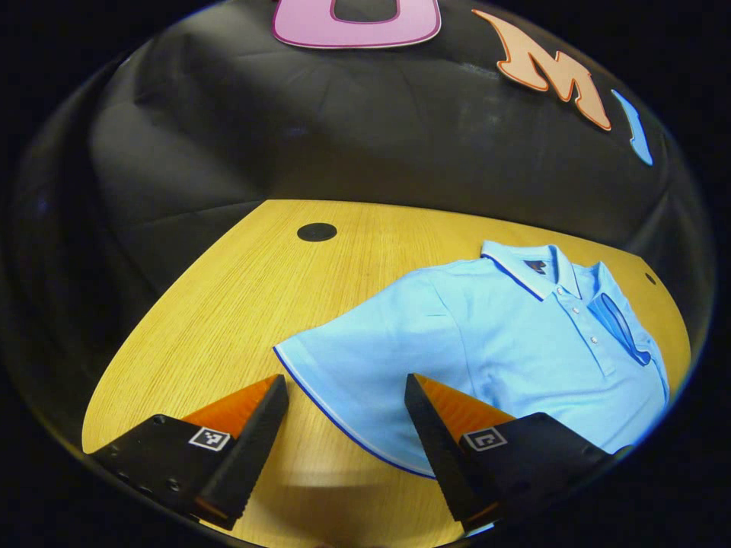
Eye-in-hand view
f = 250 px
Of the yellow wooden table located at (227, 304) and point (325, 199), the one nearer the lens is the yellow wooden table located at (227, 304).
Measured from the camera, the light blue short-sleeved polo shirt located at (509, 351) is 16.7 cm away.
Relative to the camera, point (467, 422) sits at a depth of 8.1 cm.
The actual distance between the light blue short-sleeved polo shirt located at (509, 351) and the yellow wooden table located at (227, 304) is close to 24.6 cm.
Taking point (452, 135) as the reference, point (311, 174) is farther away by 6.3 cm.
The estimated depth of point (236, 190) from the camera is 37.2 cm.
